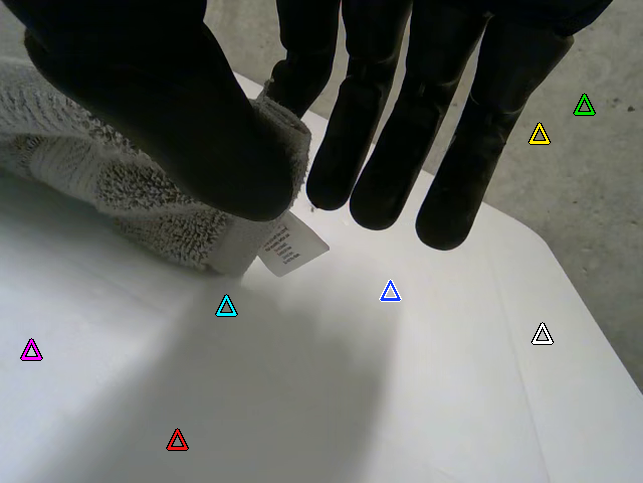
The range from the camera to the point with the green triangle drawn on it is 55.7 centimeters.
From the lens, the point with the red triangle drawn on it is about 12.8 centimeters away.
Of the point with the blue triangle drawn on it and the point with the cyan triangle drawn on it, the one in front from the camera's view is the point with the cyan triangle drawn on it.
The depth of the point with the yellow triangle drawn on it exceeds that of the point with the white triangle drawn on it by 26.7 centimeters.
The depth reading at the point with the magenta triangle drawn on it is 13.3 centimeters.
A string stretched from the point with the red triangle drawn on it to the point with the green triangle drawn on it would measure 65.6 centimeters.
